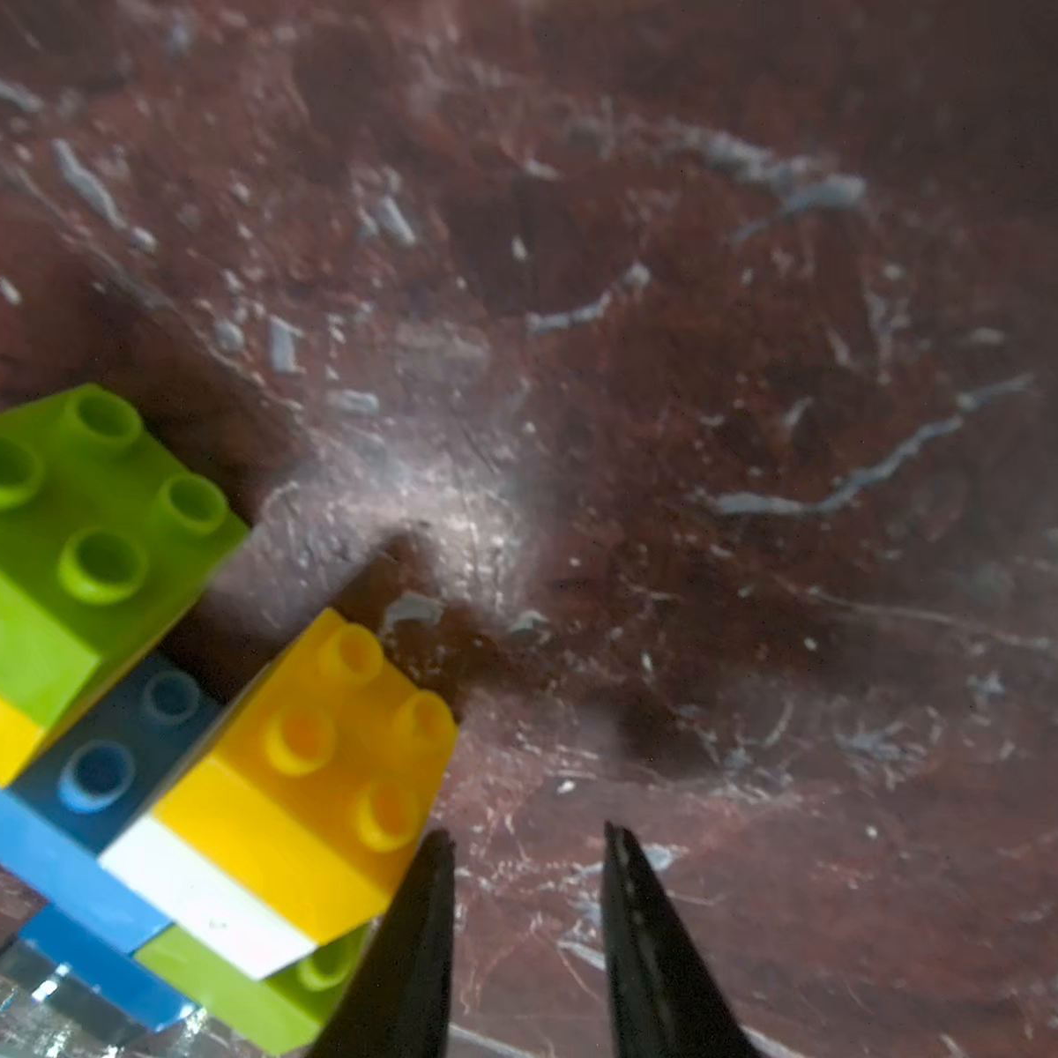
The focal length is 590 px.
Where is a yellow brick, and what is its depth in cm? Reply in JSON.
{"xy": [301, 802], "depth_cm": 7.9}
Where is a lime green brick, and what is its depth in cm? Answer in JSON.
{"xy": [37, 538], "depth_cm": 7.4}
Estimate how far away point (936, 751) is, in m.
0.09
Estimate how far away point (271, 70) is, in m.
0.07
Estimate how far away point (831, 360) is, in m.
0.07
